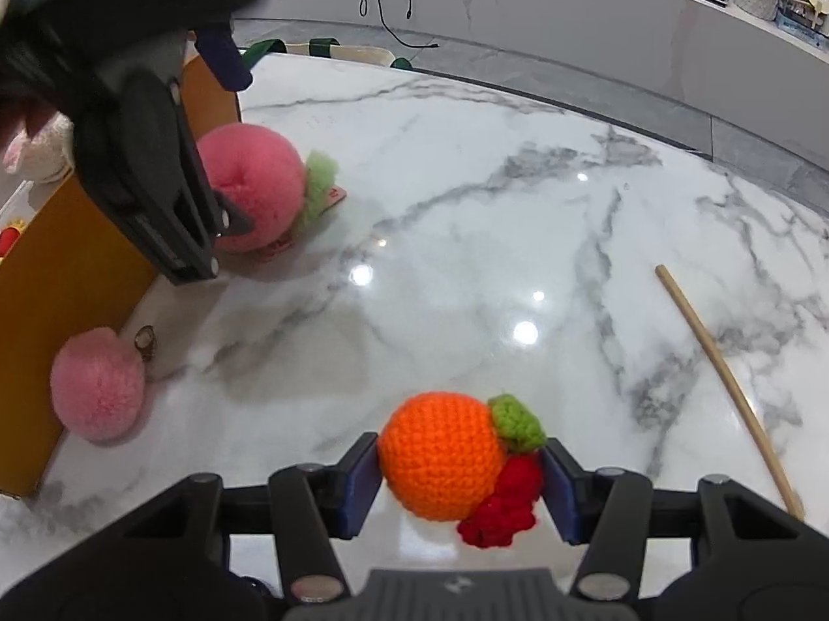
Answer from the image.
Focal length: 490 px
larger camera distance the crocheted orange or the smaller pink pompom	the smaller pink pompom
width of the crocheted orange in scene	32 mm
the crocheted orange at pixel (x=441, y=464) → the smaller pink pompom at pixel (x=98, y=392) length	199 mm
